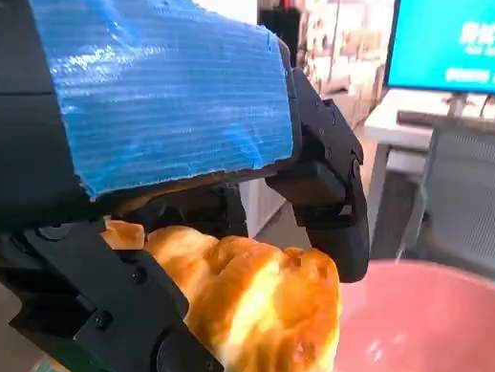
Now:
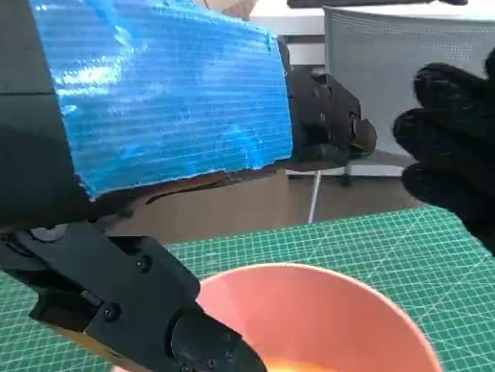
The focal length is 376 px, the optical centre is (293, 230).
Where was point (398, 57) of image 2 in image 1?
[491, 181]
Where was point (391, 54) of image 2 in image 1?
[485, 177]
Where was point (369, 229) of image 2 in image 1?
hidden
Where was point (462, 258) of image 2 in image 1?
out of view
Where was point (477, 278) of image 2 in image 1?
out of view
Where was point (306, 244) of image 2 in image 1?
hidden
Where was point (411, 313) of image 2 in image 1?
out of view
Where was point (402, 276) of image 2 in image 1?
out of view
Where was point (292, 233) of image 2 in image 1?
hidden
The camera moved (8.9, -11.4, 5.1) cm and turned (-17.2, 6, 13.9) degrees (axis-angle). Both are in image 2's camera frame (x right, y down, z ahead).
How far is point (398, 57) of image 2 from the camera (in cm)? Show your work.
In image 1: (491, 181)
Lens distortion: small
Without the rotation = (491, 181) rotated by (17.2, -6, -13.9) degrees = (429, 18)
Disparity in y = 18 - 57 = -39 px
Pixels from centre = 18 - 230 = -212 px
Depth = (focal length × move down - pixels from centre × move ahead) / disparity = (376 × (-11.4) - (-212) × 5.1) / (-39) = (-4286.4 - (-1081.2)) / (-39) = -3205.2 / (-39) = 82.2 cm
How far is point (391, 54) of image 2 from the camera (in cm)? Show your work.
In image 1: (485, 177)
Lens distortion: small
Without the rotation = (485, 177) rotated by (17.2, -6, -13.9) degrees = (423, 15)
Disparity in y = 15 - 54 = -39 px
Pixels from centre = 15 - 230 = -215 px
Depth = (focal length × move down - pixels from centre × move ahead) / disparity = (376 × (-11.4) - (-215) × 5.1) / (-39) = (-4286.4 - (-1096.5)) / (-39) = -3189.9 / (-39) = 81.8 cm
